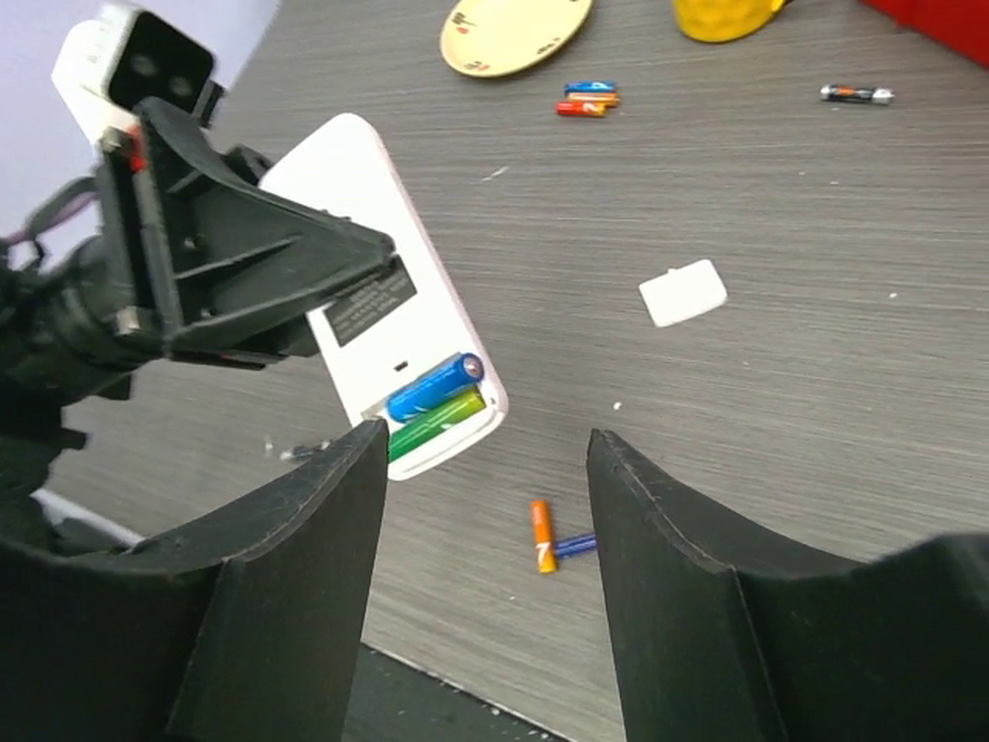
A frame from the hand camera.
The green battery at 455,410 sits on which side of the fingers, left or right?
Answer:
left
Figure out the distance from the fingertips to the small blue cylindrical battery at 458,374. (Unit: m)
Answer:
0.05
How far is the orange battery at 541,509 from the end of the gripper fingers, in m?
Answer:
0.23
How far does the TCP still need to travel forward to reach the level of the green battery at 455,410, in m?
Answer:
0.03
